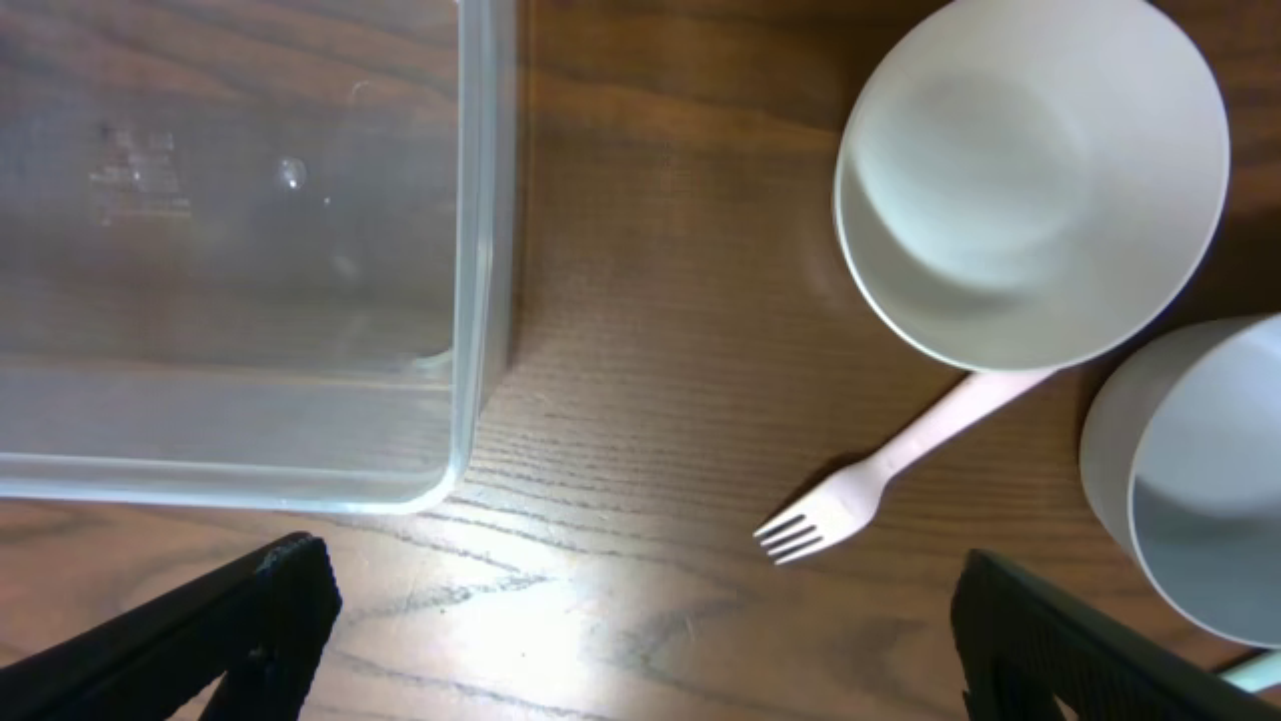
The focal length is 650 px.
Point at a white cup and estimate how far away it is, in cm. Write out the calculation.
Pixel: (1181, 437)
Edge pixels: (1180, 331), (1180, 611)
Span in the image = 611 - 331 = 280 px
Physical span ~ 10.1 cm
Depth = focal length * physical span / span in the image = 650 * 10.1 / 280 = 23.4 cm
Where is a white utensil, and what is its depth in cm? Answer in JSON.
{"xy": [833, 509], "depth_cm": 25.9}
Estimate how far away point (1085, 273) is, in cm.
23.5
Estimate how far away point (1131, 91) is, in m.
0.215
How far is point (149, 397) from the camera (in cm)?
26.7
